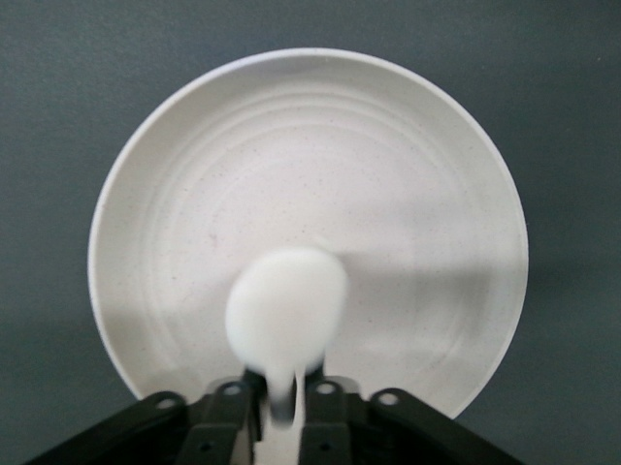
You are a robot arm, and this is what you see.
What is the direct line distance between the bun at pixel [286, 307] and the surface at [484, 158] (cm)? Format: JSON Answer: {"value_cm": 11.3}
Of the surface at [284, 371] and the surface at [166, 347], which has the smaller depth? Format: JSON Answer: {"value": "surface at [284, 371]"}
I'm checking: the bun at pixel [286, 307] further than 40 cm from the camera? Format: JSON Answer: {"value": false}
